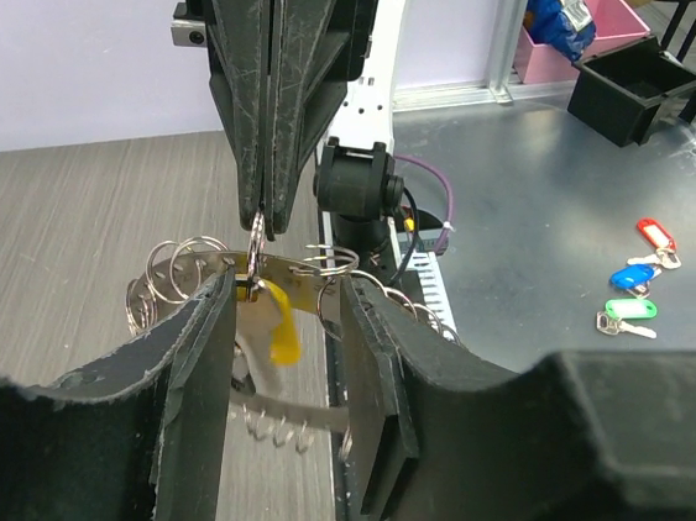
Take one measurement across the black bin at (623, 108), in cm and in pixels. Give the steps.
Actual size ≈ 12.5 cm
Opposite edges: (591, 57), (664, 120)
Apparent size = √((664 − 591)² + (120 − 57)²) = 96 px
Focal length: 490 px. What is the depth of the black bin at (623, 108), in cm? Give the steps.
Distance = focal length × actual size ÷ apparent size = 490 × 12.5 ÷ 96 = 63.8 cm
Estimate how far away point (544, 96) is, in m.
0.743
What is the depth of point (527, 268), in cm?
54.3
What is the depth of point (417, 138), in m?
0.707
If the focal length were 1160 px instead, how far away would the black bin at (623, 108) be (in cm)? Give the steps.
Distance = focal length × actual size ÷ apparent size = 1160 × 12.5 ÷ 96 = 151.0 cm
